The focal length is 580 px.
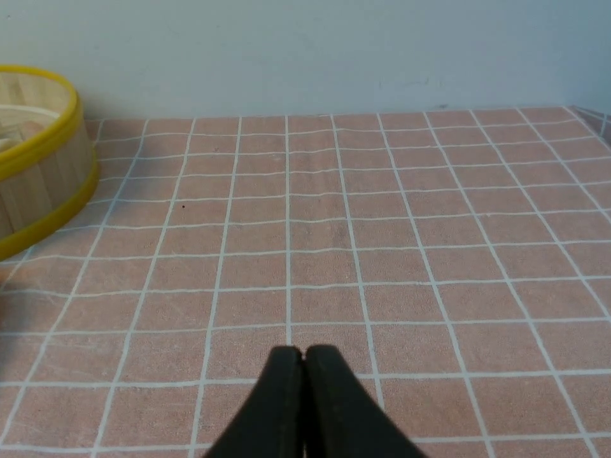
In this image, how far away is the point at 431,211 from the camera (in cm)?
43.9

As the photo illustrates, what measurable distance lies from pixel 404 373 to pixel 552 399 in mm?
71

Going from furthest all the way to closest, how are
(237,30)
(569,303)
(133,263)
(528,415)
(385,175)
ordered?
(237,30) > (385,175) > (133,263) > (569,303) > (528,415)

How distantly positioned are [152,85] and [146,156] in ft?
0.326

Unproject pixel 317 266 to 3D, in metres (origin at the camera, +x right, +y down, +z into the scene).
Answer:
(0.008, 0.025, 0.387)

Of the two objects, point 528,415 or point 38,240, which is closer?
point 528,415

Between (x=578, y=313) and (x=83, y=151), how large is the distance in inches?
14.67

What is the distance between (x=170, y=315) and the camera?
349mm

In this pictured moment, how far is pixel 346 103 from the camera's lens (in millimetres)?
614

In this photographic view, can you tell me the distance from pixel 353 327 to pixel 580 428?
0.123m

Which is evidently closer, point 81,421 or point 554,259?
point 81,421

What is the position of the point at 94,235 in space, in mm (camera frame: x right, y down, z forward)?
(-156, 4, 424)

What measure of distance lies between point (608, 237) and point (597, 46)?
0.907ft

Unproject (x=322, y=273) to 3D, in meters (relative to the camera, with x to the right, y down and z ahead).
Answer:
(0.011, 0.029, 0.379)

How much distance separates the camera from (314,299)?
0.357 metres

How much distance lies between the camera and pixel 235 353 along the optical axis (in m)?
0.320

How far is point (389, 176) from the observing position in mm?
490

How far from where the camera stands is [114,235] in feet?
1.388

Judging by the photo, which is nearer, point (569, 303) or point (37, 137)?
point (569, 303)

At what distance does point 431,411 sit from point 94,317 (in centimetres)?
20.4

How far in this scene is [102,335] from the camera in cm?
33.5

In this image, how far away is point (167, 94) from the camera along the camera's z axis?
60.1 centimetres

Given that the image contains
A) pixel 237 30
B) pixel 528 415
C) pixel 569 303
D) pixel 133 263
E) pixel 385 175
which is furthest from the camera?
pixel 237 30
